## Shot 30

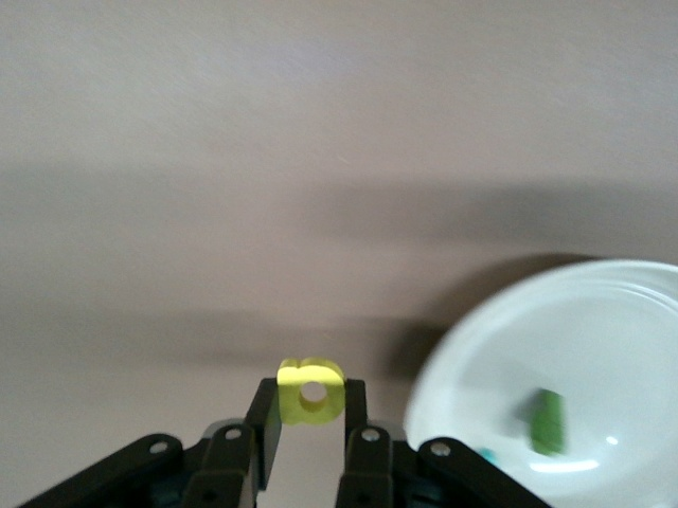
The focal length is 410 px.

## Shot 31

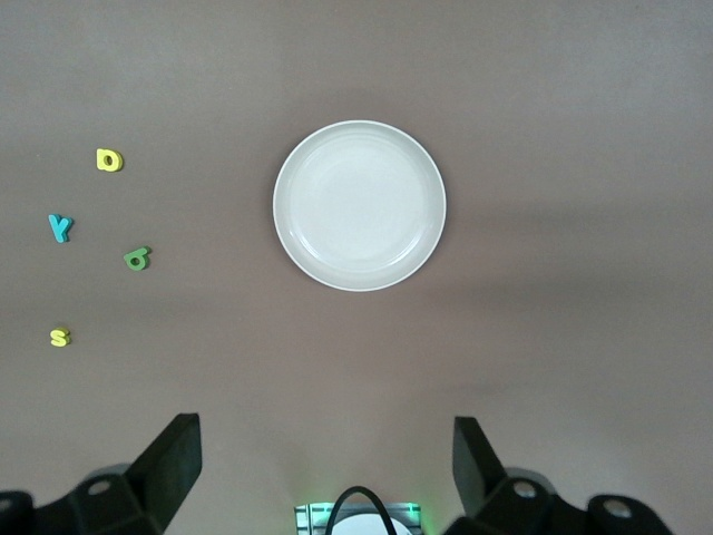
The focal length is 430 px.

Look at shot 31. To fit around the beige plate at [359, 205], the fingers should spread 20 centimeters.
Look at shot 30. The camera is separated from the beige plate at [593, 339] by 22 centimeters.
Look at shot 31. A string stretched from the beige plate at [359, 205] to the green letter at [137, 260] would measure 29 centimeters.
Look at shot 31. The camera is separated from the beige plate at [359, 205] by 51 centimeters.
